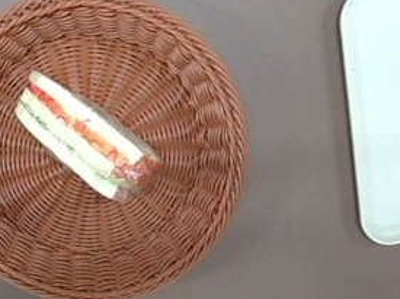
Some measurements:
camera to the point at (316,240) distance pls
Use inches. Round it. 24 inches
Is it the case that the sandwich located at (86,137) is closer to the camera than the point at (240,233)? Yep
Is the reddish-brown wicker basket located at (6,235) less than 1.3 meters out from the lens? Yep
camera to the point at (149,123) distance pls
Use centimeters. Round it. 56 centimeters
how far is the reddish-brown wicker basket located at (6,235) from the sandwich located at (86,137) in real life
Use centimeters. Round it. 16 centimeters
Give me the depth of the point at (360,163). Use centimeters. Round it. 61 centimeters
